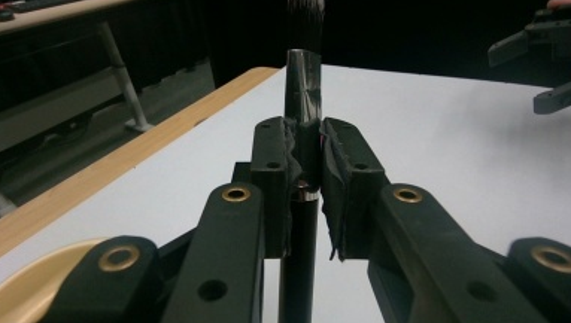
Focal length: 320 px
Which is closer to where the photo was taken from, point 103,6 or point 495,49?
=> point 495,49
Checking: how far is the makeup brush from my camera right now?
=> approximately 0.103 metres
